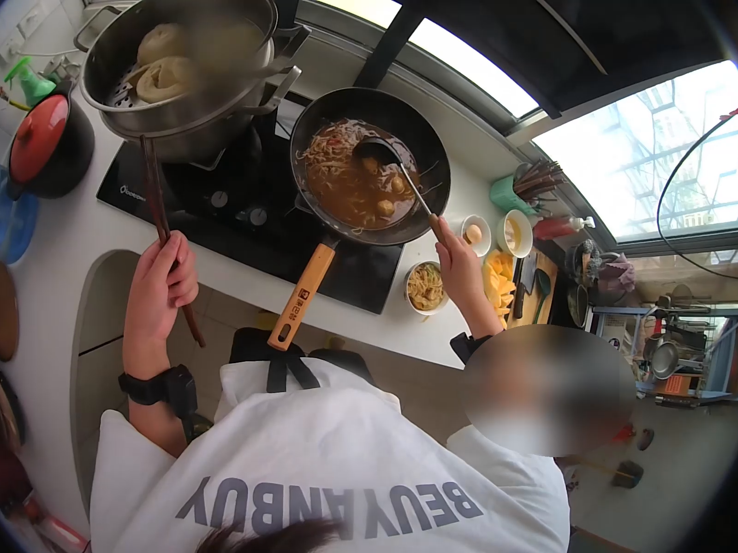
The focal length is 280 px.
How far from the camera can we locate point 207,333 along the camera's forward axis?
114.7 cm

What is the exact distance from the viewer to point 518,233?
791 mm

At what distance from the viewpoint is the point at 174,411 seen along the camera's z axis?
0.252m

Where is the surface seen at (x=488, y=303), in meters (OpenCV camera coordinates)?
(0.191, 0.044, 0.424)

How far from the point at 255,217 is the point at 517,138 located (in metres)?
0.658

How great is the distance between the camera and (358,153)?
1.727 ft

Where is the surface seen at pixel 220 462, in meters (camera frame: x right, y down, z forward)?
(-0.131, 0.174, 0.191)

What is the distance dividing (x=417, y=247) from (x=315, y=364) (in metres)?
0.386

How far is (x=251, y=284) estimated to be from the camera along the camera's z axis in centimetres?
55.6

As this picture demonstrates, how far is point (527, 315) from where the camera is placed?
2.756ft

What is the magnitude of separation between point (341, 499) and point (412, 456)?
0.112 metres

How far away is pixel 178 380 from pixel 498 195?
2.839 ft

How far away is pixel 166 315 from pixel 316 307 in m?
0.369

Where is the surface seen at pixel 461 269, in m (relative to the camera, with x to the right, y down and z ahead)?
(0.143, -0.010, 0.424)

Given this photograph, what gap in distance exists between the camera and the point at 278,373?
1.481 ft

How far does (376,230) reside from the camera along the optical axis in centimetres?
54.7

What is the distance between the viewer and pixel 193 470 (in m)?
0.174
